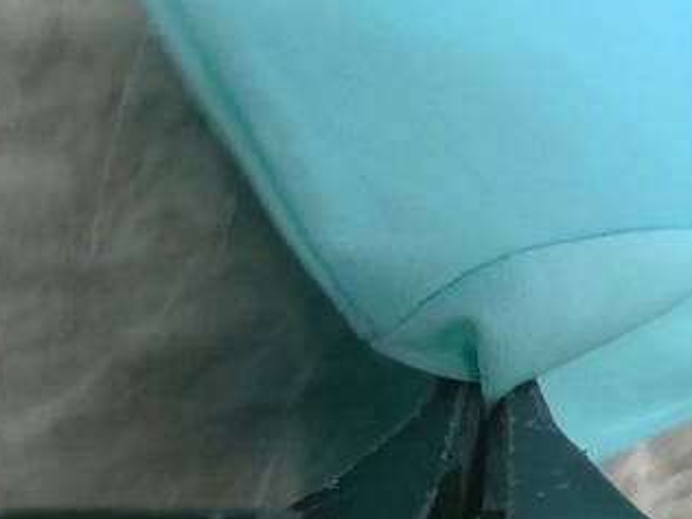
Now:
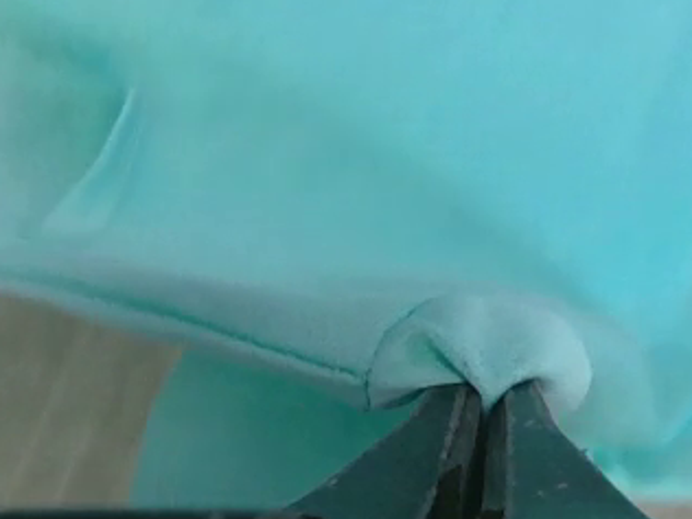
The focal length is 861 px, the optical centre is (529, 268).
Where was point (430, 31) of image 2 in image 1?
out of view
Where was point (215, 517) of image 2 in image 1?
on the gripper
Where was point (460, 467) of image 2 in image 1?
on the gripper
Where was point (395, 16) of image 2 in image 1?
out of view
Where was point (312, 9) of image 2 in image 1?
out of view
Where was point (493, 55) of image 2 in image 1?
out of view
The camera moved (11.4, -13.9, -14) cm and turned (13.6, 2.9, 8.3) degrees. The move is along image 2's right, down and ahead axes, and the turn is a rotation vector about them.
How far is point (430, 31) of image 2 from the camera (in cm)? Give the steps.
Same point in image 1: out of view, so can't triangulate
Depth by eye: about 38.8 cm
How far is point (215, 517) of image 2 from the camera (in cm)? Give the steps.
Same point in image 1: it moves with the camera, so can't triangulate
Depth by eye: about 3.5 cm
